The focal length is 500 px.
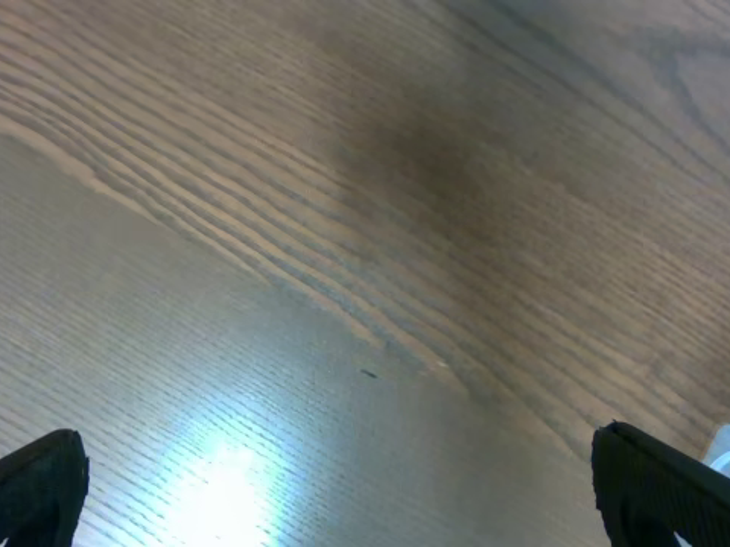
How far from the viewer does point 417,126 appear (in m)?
0.309

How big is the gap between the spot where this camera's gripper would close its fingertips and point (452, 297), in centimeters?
21.8

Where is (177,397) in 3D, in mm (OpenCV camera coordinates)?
(-112, 74, 291)

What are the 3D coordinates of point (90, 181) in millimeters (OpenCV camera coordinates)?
(-166, -56, 294)

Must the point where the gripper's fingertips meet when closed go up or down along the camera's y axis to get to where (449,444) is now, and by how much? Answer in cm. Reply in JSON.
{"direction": "down", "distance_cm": 7.0}

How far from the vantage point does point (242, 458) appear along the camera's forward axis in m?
0.292

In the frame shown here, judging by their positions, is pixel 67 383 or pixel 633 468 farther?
pixel 67 383

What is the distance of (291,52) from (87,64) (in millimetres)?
125

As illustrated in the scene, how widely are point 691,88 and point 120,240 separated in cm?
37.4

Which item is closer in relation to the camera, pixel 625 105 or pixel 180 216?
pixel 180 216

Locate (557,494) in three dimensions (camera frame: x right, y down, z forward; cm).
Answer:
(11.8, 13.6, 30.3)

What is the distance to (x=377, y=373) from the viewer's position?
0.300 meters

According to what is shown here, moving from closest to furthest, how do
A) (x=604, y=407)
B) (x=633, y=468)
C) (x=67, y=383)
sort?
(x=633, y=468) → (x=67, y=383) → (x=604, y=407)

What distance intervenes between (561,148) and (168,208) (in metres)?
0.248

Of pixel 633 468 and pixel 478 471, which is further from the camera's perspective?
pixel 478 471

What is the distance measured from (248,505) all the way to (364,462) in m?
0.073

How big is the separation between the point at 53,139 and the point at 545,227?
30.7cm

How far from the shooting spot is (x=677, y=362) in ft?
1.024

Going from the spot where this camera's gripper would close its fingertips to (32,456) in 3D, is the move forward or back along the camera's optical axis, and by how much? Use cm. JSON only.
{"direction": "back", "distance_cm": 1.7}

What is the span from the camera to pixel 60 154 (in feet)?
0.963

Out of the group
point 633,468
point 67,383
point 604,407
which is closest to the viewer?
point 633,468

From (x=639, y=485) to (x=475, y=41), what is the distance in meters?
0.296

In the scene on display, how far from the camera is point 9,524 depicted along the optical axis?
72mm

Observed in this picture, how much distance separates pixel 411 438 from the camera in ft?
0.981

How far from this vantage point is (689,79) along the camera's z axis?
0.322 m

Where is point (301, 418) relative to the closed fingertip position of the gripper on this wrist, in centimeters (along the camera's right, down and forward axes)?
(-3.5, 5.3, 20.0)

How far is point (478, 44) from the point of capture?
0.314 metres
